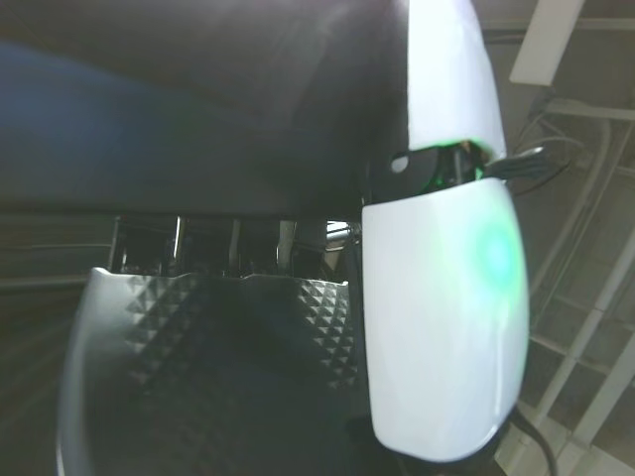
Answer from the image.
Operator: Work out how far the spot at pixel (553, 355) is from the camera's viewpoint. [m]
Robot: 2.217
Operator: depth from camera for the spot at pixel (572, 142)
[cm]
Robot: 196.1
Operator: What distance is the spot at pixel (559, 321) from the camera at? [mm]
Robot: 2251
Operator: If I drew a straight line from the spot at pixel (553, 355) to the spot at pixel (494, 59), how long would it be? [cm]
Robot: 196.9
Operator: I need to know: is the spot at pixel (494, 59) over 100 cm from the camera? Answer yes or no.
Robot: yes
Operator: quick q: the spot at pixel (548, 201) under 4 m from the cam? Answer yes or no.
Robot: yes
